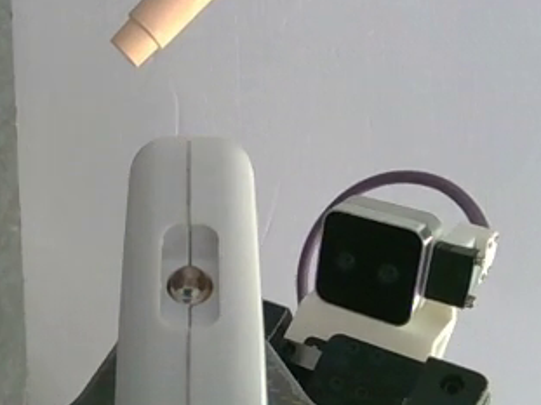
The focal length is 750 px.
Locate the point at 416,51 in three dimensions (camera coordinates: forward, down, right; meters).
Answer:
(0.846, -0.163, 0.156)

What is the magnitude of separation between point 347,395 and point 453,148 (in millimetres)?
617

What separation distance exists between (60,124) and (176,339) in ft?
2.520

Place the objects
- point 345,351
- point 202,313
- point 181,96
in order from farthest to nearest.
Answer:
point 181,96 → point 345,351 → point 202,313

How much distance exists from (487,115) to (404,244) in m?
0.599

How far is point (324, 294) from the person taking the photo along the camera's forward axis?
1.005ft

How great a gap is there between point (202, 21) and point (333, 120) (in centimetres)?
17.9

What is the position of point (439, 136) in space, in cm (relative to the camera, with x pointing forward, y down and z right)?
(84.3, -7.0, 18.1)

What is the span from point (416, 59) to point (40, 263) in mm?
466

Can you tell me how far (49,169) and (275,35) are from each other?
0.287m

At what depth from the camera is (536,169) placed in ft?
2.781

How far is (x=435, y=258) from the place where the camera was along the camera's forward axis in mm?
289

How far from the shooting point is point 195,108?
82.7 cm

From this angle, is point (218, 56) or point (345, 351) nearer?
point (345, 351)

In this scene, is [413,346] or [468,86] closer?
[413,346]

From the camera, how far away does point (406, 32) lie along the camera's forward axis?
847 millimetres

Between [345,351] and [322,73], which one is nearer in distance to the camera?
[345,351]

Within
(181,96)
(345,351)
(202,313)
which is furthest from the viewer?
(181,96)

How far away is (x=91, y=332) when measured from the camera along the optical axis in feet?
2.634

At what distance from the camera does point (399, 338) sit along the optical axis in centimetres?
29.0

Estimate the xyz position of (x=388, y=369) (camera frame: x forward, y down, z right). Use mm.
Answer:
(270, 60, 42)

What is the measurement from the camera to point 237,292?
8.9cm

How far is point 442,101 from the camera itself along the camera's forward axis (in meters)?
0.845
